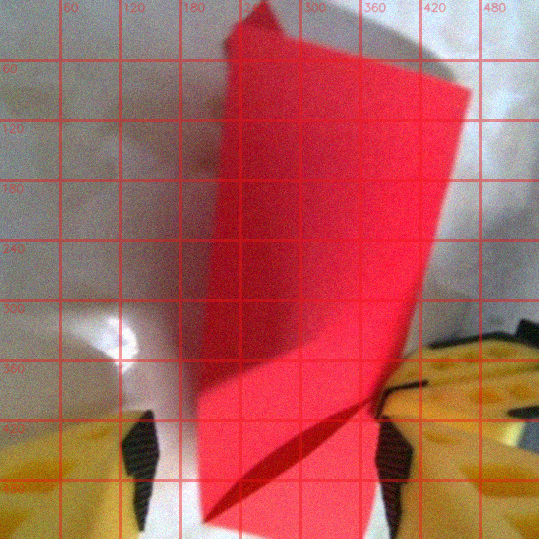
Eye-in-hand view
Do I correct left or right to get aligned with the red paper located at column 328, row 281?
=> Right.
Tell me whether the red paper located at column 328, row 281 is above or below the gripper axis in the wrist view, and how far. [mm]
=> 17 mm up.
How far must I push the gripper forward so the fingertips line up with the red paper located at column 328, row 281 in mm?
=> 39 mm.
